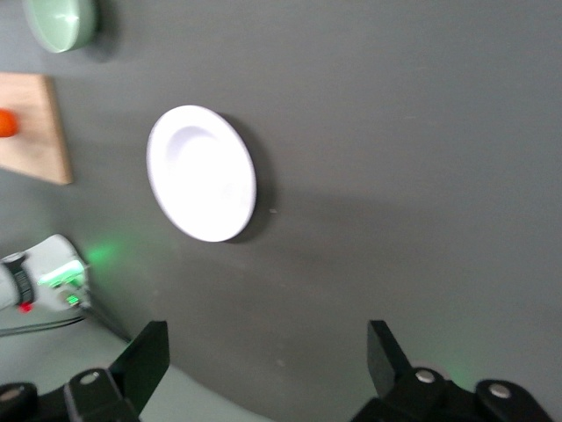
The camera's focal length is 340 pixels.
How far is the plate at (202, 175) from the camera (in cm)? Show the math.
Physical size ≈ 21.6 cm
Edge pixels: (179, 107), (223, 240)
Size in pixels = √((223 − 179)² + (240 − 107)²) = 140 px
Depth = focal length × physical size ÷ size in pixels = 340 × 21.6 ÷ 140 = 52.5 cm
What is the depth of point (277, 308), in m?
0.586
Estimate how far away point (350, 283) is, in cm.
49.7
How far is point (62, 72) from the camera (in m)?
0.682
